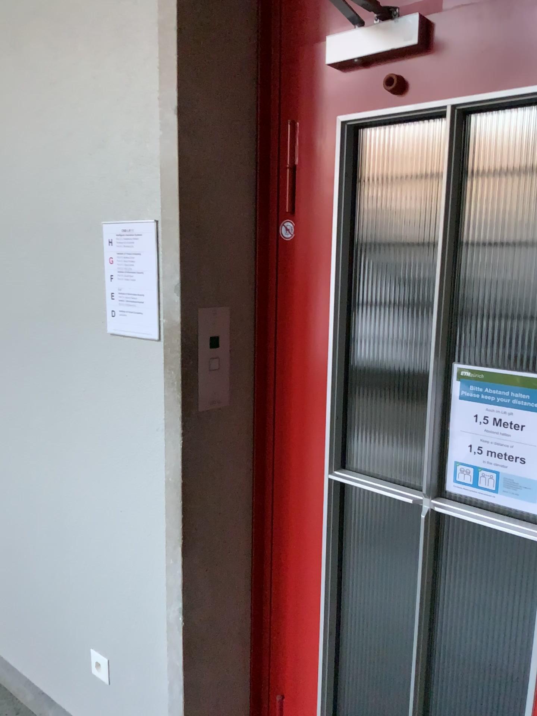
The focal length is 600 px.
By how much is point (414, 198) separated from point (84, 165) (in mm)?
1255

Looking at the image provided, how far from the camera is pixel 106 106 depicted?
5.06ft

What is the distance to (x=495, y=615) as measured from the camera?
3814 mm

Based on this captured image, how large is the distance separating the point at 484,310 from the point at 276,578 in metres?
2.39

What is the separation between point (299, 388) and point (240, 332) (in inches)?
8.3

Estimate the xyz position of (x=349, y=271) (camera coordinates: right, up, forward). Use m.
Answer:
(0.28, 0.27, 2.07)

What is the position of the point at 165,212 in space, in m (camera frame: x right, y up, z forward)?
(-0.24, 0.33, 1.42)

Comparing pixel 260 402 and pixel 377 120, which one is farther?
pixel 260 402

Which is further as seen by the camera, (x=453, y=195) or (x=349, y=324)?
(x=349, y=324)

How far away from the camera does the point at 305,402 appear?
1.54 m

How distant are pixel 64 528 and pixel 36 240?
3.01 feet

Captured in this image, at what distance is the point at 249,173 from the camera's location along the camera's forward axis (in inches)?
59.5

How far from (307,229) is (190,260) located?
303 millimetres

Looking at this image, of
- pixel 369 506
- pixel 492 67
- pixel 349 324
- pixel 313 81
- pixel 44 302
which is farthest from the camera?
pixel 369 506

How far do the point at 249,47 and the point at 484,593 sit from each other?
3.60 metres

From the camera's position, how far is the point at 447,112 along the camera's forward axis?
4.08 ft

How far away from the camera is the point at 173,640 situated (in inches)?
61.5

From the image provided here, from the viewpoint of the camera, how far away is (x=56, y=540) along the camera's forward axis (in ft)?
6.43

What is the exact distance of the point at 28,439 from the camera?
2016mm

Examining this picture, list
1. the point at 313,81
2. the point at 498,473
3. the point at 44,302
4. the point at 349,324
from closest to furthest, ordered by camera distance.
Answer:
1. the point at 498,473
2. the point at 313,81
3. the point at 44,302
4. the point at 349,324

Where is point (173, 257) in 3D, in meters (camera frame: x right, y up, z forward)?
(-0.22, 0.22, 1.41)

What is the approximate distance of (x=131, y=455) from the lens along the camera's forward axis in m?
1.65

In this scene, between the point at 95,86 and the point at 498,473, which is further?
the point at 95,86
